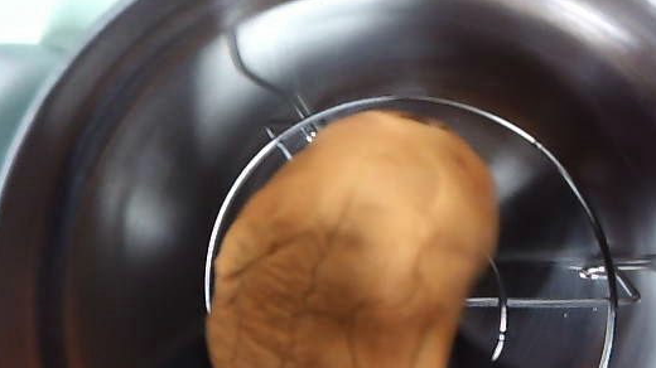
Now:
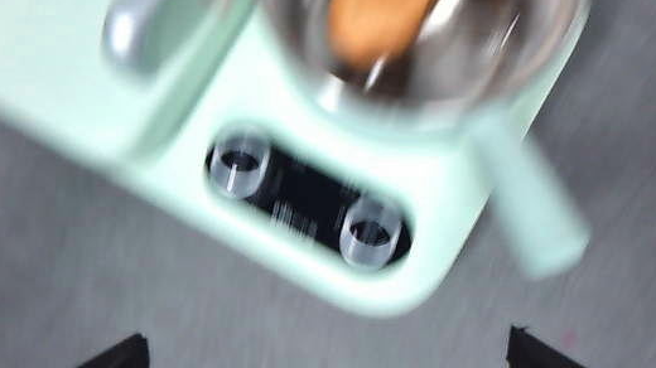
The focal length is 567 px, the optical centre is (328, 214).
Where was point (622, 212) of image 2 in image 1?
out of view
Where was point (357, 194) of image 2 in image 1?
out of view
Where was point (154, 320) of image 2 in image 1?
out of view
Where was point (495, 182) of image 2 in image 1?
out of view
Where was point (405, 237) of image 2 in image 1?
out of view
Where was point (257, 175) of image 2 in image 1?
out of view
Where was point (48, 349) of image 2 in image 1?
out of view
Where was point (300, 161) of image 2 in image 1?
out of view
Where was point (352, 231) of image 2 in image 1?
out of view
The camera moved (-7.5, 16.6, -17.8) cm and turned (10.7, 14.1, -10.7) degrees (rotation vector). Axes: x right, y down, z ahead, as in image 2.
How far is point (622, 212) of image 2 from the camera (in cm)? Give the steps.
Same point in image 1: out of view, so can't triangulate
Depth ≈ 39.0 cm
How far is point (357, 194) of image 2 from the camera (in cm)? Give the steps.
Same point in image 1: out of view, so can't triangulate
Depth ≈ 33.9 cm
